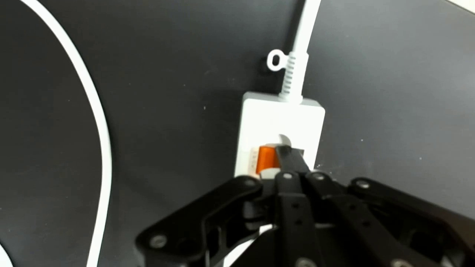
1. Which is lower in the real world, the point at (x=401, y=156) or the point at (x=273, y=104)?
Of the point at (x=401, y=156) and the point at (x=273, y=104), the point at (x=401, y=156) is lower.
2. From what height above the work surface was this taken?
The camera is 7.9 inches above the work surface.
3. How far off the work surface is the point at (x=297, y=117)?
The point at (x=297, y=117) is 1.5 inches above the work surface.
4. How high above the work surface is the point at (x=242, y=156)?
The point at (x=242, y=156) is 1.5 inches above the work surface.
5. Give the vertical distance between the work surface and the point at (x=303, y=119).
Measured up from the work surface, the point at (x=303, y=119) is at 1.5 inches.
